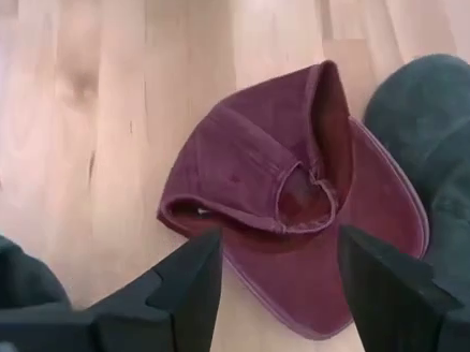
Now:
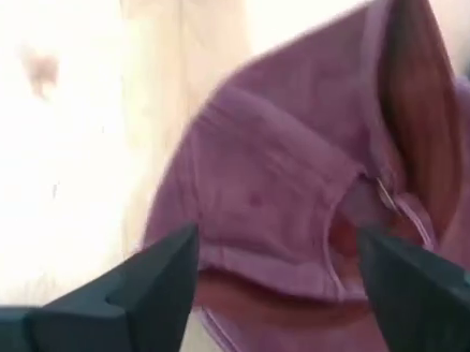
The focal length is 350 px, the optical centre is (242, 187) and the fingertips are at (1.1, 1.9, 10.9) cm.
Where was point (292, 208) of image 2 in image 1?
[257, 183]
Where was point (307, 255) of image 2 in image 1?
[265, 213]
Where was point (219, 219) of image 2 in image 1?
[211, 188]
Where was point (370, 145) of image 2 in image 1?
[305, 150]
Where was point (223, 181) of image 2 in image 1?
[215, 165]
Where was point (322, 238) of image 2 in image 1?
[275, 203]
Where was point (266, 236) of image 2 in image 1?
[240, 199]
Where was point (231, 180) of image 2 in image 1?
[219, 165]
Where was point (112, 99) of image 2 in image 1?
[137, 106]
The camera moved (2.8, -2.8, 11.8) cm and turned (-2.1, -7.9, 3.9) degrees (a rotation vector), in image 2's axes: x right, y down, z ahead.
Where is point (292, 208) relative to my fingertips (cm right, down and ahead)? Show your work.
Same point in image 1: (257, 183)
Lens distortion: small
With the camera's turn undone = (257, 183) rotated by (2.1, 7.9, -3.9) degrees = (305, 167)
Parallax in y = 167 - 208 = -41 px
Pixels from centre = 167 - 187 = -20 px
Depth = (focal length * move down - pixels from centre * move ahead) / parallax = (350 * (-2.8) - (-20) * 11.8) / (-41) = (-980 - (-236)) / (-41) = -744 / (-41) = 18.1 cm
Right of the camera = (x - centre x) * depth / focal length = (292 - 242) * 18.1 / 350 = 2.6 cm
Down from the camera = (y - centre y) * depth / focal length = (208 - 187) * 18.1 / 350 = 1.1 cm
From the fingertips = (right, down, depth) - fingertips = (2.6, 1.1, 18.1) - (1.1, 1.9, 10.9) = (1.5, -0.8, 7.2) cm
Between the fingers? no
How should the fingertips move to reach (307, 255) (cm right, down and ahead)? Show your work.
Same point in image 1: (265, 213)
Lens distortion: small
With the camera's turn undone = (265, 213) rotated by (2.1, 7.9, -3.9) degrees = (315, 197)
Parallax in y = 197 - 255 = -58 px
Pixels from centre = 197 - 187 = 10 px
Depth = (focal length * move down - pixels from centre * move ahead) / parallax = (350 * (-2.8) - 10 * 11.8) / (-58) = (-980 - 118) / (-58) = -1098 / (-58) = 18.9 cm
Right of the camera = (x - centre x) * depth / focal length = (307 - 242) * 18.9 / 350 = 3.5 cm
Down from the camera = (y - centre y) * depth / focal length = (255 - 187) * 18.9 / 350 = 3.7 cm
From the fingertips = (right, down, depth) - fingertips = (3.5, 3.7, 18.9) - (1.1, 1.9, 10.9) = (2.4, 1.8, 8.0) cm
Between the fingers? no
